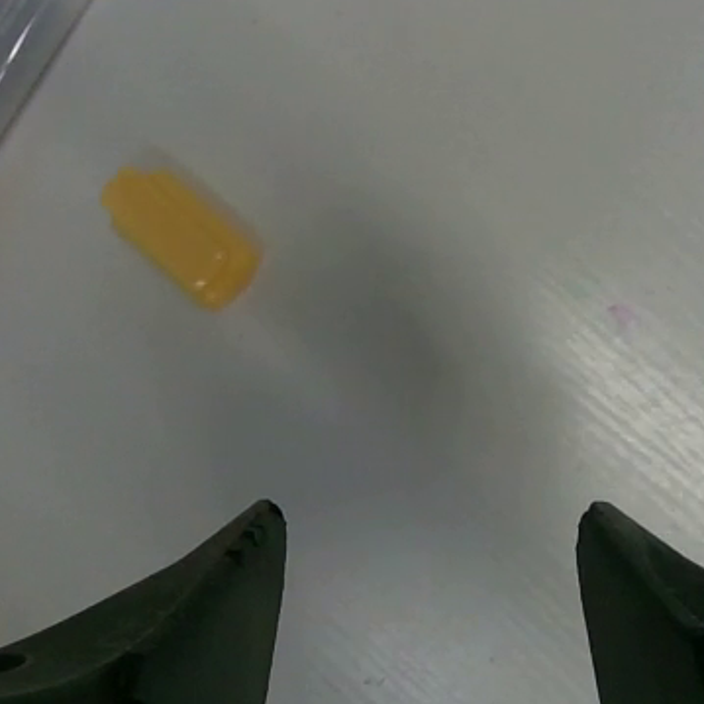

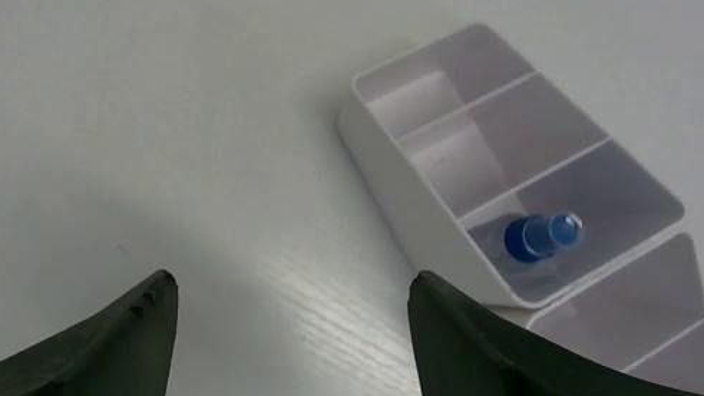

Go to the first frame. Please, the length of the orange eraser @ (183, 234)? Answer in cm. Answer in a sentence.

From one end to the other, the orange eraser @ (183, 234) is roughly 4.8 cm.

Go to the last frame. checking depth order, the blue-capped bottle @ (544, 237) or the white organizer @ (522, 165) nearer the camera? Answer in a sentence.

Between the white organizer @ (522, 165) and the blue-capped bottle @ (544, 237), the nearer to the camera turns out to be the blue-capped bottle.

